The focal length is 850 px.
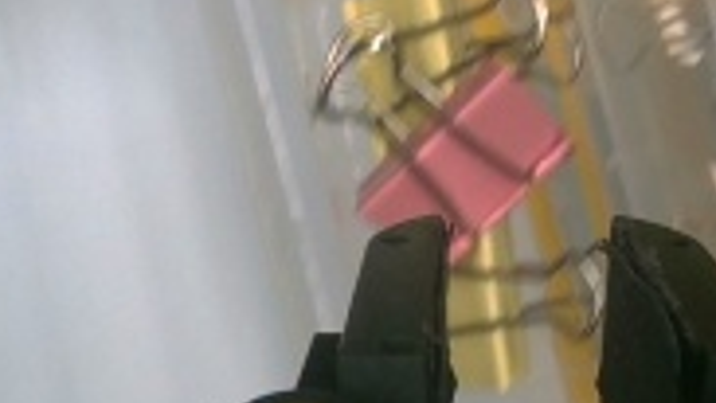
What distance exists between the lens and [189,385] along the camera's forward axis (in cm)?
42.1

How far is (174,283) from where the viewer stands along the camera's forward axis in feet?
1.392

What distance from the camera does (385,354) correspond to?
0.080 metres

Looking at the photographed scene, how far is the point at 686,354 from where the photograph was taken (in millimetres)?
78

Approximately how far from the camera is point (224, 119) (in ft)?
1.406

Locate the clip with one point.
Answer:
(463,162)

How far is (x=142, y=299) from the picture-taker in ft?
1.392

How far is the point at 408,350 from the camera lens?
0.081 metres

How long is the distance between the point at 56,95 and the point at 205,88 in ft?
0.230

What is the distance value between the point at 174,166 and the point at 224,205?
0.101 feet

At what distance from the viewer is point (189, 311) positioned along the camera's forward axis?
0.424 metres

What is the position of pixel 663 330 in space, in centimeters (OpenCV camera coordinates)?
(3.1, 1.3, 8.3)

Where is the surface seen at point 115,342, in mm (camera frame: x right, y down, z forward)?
(-116, 69, 424)

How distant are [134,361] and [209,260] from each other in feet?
0.200

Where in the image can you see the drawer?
[279,95]
